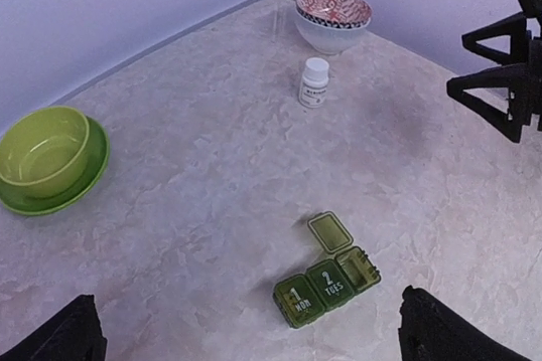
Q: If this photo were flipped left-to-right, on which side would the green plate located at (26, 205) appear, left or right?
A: right
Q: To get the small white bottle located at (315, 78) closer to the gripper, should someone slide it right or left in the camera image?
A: left
